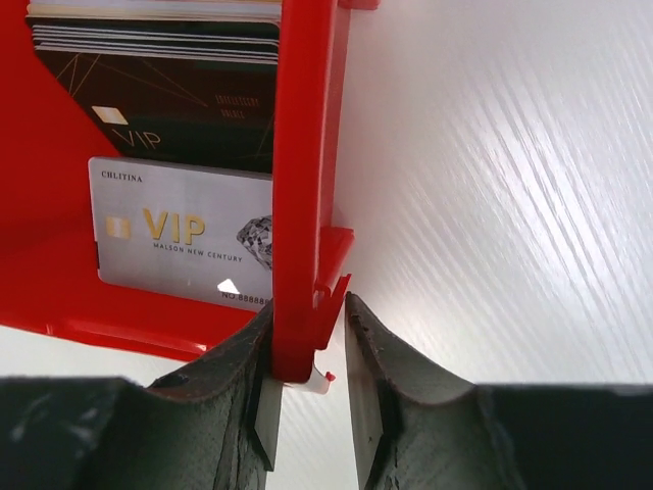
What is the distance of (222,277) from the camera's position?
0.502 feet

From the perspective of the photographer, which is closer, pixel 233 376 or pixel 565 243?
pixel 233 376

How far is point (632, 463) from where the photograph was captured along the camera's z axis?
30 millimetres

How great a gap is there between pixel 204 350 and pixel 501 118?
0.448 feet

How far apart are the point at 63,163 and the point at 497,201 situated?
172 mm

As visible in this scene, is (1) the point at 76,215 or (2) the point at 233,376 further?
(1) the point at 76,215

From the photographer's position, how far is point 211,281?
0.154 m

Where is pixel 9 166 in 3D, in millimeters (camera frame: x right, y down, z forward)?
(-118, -30, 147)

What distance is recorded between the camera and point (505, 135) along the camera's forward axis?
149mm

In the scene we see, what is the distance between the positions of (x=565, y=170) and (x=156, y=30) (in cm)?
14.9

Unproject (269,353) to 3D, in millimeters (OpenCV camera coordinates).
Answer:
(-13, 24, 92)

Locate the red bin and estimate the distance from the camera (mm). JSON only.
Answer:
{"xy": [301, 154], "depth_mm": 83}

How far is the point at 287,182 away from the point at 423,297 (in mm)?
107

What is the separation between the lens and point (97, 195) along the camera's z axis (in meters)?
0.151

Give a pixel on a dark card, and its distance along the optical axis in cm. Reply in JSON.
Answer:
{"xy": [174, 112], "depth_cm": 13.6}

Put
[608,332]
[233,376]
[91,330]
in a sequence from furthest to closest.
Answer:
[608,332]
[91,330]
[233,376]

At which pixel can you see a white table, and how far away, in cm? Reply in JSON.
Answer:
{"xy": [510, 154], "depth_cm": 15.0}

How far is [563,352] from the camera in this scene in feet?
0.546

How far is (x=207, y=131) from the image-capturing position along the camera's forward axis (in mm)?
140

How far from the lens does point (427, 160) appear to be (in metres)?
0.157
